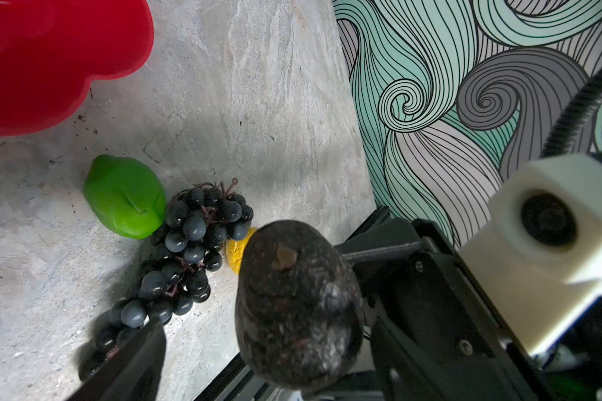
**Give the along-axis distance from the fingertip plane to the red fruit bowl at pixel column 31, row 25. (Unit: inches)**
The approach depth from the fingertips to the red fruit bowl at pixel column 31, row 25 is about 6.3 inches.

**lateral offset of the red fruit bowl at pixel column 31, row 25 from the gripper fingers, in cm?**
The sideways correction needed to align the end effector with the red fruit bowl at pixel column 31, row 25 is 17.6 centimetres left.

